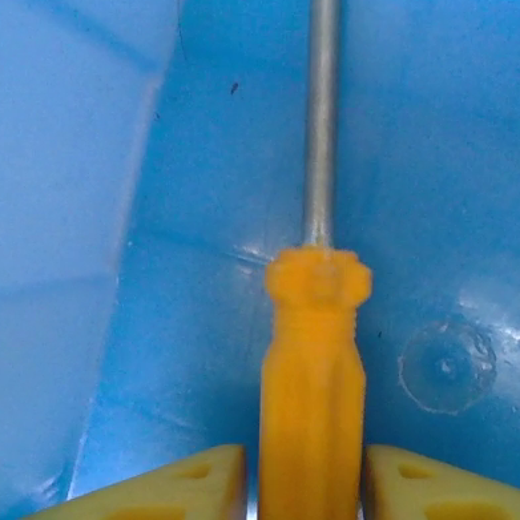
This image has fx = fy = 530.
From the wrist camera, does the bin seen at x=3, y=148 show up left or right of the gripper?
Left

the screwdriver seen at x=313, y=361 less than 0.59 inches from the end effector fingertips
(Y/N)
N

